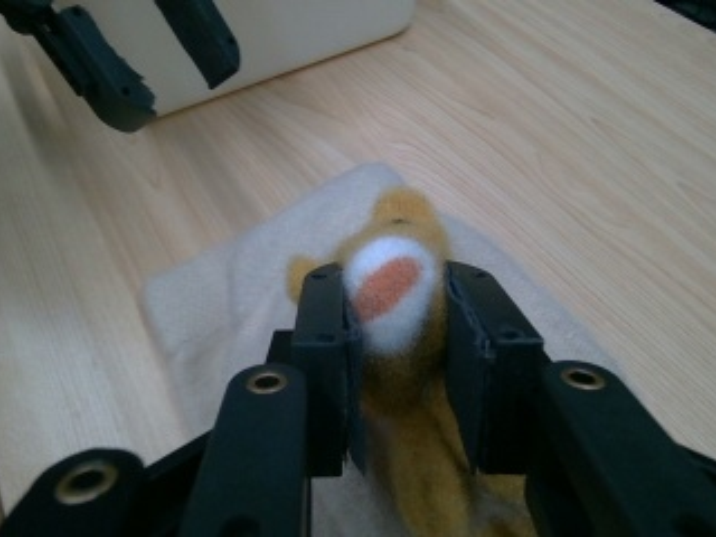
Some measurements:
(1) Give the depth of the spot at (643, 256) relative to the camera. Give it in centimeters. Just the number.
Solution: 29.2
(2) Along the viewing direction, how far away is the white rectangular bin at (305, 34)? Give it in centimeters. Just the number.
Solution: 35.9
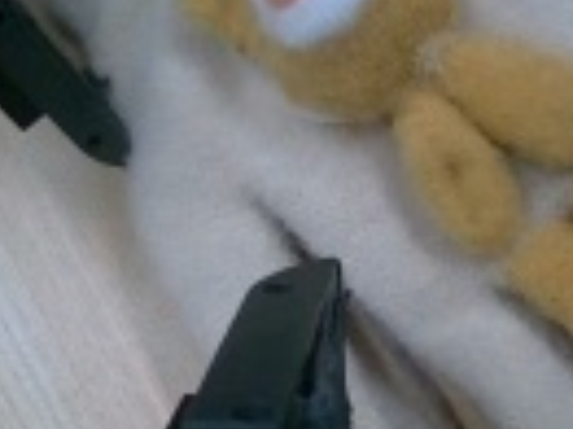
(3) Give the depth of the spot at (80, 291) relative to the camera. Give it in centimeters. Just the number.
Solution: 19.1
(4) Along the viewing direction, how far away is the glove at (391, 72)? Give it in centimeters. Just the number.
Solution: 14.8
